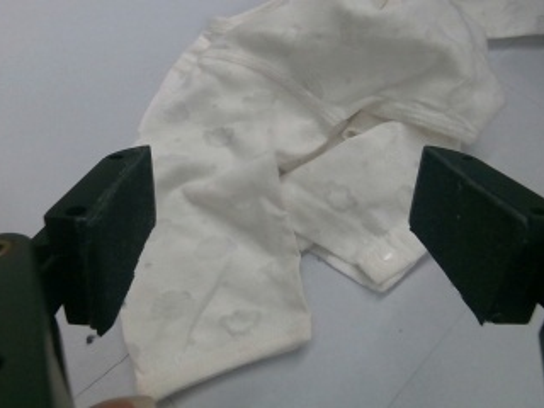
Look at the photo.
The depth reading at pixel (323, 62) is 0.20 metres.
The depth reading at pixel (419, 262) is 0.20 metres.
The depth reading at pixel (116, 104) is 0.24 metres.
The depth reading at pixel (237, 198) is 0.21 metres.
